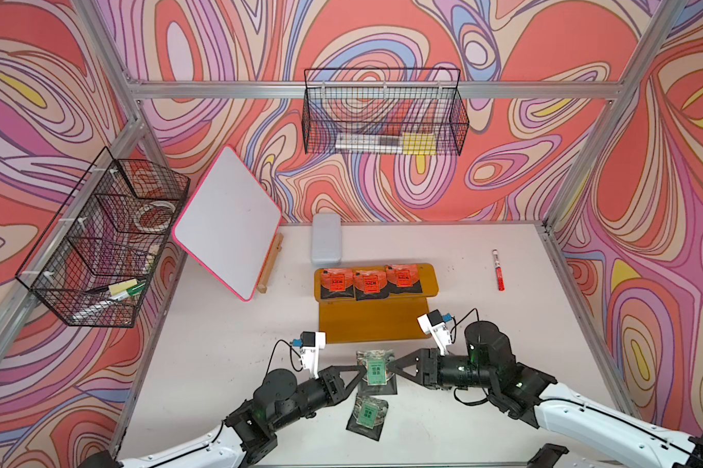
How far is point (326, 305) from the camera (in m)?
1.03
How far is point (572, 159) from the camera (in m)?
1.08
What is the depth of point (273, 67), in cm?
89.7
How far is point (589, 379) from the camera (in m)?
0.91
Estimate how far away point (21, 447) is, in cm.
63.2
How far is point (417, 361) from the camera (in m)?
0.71
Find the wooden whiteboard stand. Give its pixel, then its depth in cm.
(268, 269), 105.0 cm
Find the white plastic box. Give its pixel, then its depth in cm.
(326, 232), 118.3 cm
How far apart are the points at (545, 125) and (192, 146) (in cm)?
96.5
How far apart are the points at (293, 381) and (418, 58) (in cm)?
76.6
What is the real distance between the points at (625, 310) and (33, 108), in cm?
132.8
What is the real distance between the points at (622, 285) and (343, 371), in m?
0.73
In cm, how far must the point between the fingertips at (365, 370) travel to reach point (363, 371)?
0.7
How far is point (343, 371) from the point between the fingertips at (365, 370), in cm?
5.1
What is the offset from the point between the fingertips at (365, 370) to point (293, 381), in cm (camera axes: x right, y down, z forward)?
-12.2, -2.2, -13.7
